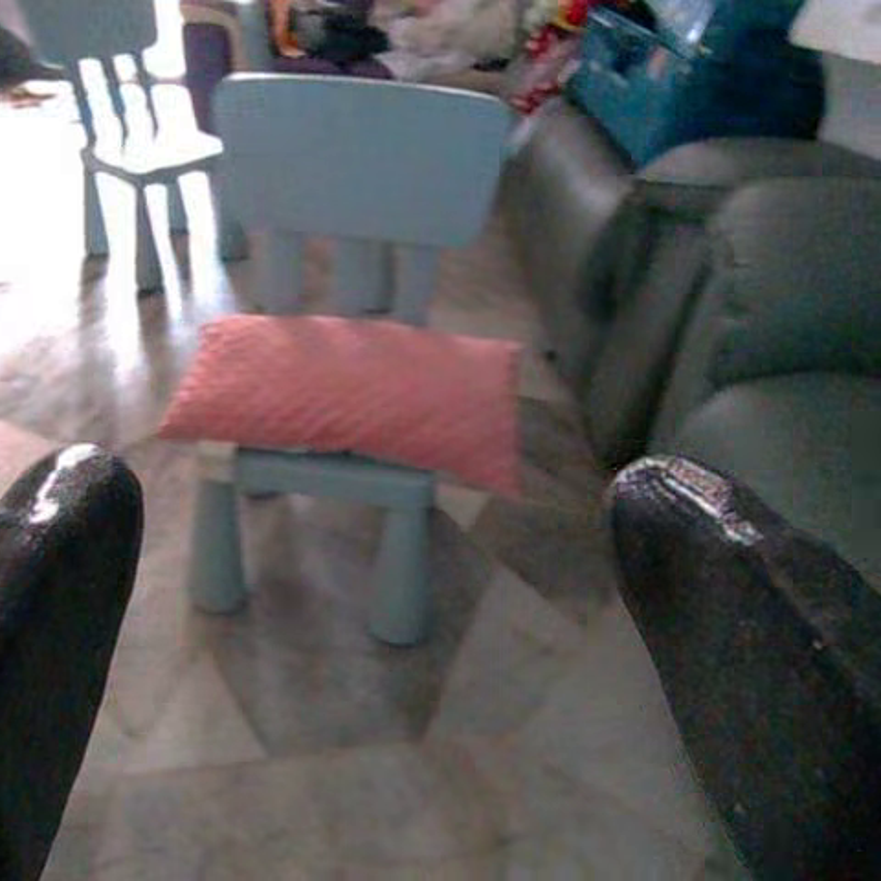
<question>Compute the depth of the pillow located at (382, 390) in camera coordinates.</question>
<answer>85.4 centimetres</answer>
